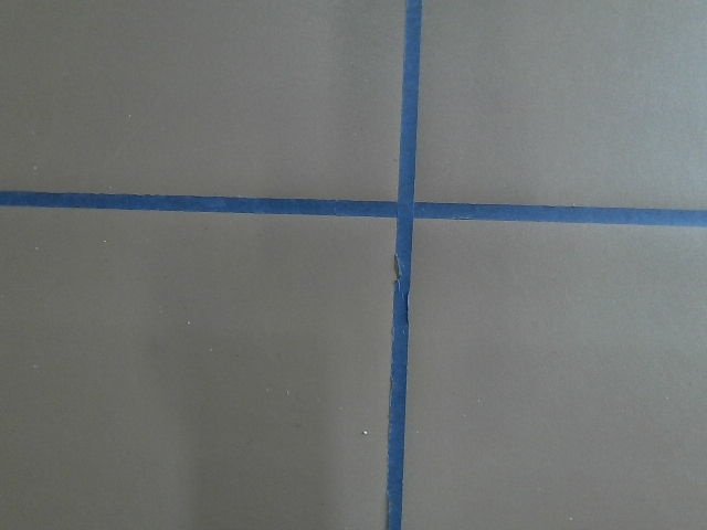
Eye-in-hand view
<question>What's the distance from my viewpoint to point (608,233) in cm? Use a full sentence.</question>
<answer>The camera is separated from point (608,233) by 32 centimeters.</answer>
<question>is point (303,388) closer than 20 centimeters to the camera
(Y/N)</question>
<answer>N</answer>
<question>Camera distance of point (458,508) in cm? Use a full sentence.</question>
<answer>Point (458,508) has a depth from the camera of 32 centimeters.</answer>
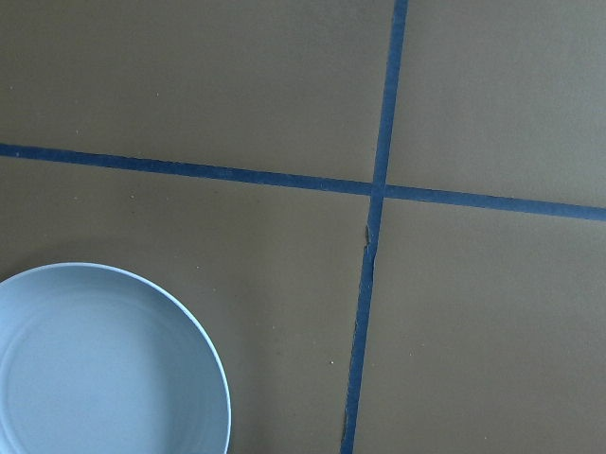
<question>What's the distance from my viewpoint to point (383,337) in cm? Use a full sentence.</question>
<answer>The camera is separated from point (383,337) by 35 centimeters.</answer>
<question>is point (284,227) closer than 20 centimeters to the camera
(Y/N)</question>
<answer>N</answer>
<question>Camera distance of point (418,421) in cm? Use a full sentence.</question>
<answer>Point (418,421) has a depth from the camera of 35 centimeters.</answer>
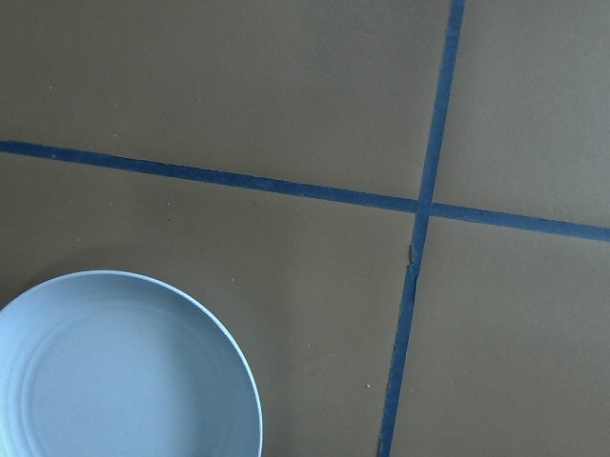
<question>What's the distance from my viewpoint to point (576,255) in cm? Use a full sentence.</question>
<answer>The camera is separated from point (576,255) by 33 centimeters.</answer>
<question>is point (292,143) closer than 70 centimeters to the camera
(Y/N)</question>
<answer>Y</answer>
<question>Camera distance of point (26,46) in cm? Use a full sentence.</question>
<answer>Point (26,46) has a depth from the camera of 34 centimeters.</answer>
